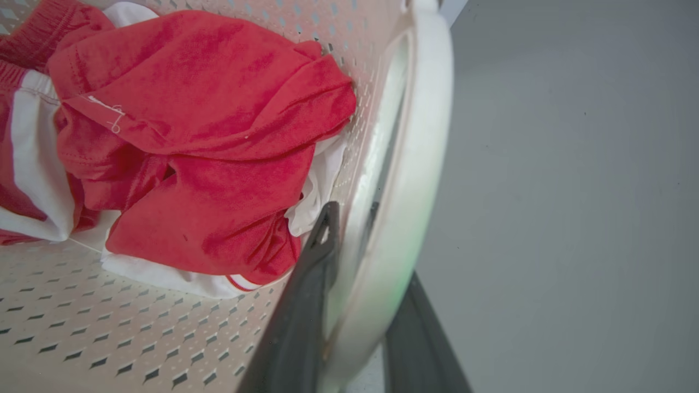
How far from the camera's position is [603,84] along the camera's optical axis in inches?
19.82

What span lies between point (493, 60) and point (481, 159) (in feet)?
0.63

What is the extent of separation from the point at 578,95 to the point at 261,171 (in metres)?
0.60

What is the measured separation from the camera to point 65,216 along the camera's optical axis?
21.9 centimetres

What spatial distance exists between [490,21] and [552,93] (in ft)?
0.59

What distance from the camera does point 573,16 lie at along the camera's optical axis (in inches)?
20.38

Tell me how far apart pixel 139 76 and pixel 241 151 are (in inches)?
3.76

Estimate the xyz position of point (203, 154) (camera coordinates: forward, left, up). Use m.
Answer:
(0.200, 0.108, 0.028)

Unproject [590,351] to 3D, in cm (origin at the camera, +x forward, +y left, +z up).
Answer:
(43.3, -41.3, -27.4)

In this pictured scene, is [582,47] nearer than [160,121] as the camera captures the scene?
No

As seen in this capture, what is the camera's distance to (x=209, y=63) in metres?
0.20

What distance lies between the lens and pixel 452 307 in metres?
0.43

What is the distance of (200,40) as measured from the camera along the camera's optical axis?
200 millimetres

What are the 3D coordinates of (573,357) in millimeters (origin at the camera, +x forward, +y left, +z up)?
(430, -379, -280)

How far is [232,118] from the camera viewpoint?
0.20m

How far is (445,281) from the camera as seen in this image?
43.6 cm

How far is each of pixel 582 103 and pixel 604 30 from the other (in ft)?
0.59

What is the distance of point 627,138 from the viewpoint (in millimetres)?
493

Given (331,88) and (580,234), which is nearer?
(331,88)

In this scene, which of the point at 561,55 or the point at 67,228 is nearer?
the point at 67,228

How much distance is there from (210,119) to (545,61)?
59.9 centimetres
